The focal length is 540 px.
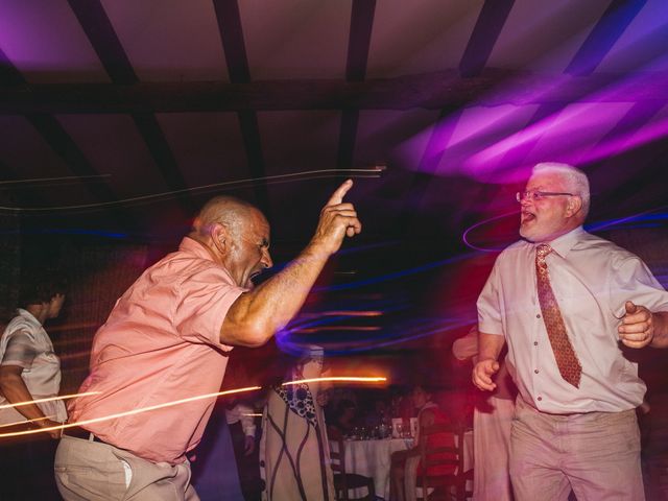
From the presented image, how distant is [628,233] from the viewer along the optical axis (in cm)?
848

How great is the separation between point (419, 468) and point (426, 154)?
3.45 metres

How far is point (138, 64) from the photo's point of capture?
4.41 metres

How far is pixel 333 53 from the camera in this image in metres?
4.43

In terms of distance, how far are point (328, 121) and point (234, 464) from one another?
11.6 feet

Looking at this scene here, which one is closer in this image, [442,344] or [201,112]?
[201,112]

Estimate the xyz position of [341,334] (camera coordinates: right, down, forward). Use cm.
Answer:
(19, 205, 1324)

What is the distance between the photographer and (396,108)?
4.72 m

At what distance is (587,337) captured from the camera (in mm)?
2787

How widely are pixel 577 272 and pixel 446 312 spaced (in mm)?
8655

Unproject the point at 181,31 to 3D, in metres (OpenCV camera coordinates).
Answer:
(-1.16, -1.65, 4.09)

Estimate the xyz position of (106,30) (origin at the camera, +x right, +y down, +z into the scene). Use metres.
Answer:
(-1.67, -1.62, 3.98)

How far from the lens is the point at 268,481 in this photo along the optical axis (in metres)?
5.09

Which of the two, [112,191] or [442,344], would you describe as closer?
[112,191]

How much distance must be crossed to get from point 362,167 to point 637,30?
10.0ft

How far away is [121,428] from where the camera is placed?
2.13 metres

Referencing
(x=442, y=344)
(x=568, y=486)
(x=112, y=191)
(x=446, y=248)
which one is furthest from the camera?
(x=442, y=344)

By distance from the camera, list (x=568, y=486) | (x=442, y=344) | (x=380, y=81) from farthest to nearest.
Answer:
(x=442, y=344) > (x=380, y=81) > (x=568, y=486)

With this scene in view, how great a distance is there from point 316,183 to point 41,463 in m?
4.19

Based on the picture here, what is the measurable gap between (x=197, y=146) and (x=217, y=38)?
1734 mm

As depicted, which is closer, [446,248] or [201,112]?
[201,112]

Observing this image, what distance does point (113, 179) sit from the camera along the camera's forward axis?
20.7 feet

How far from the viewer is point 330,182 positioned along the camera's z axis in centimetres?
689
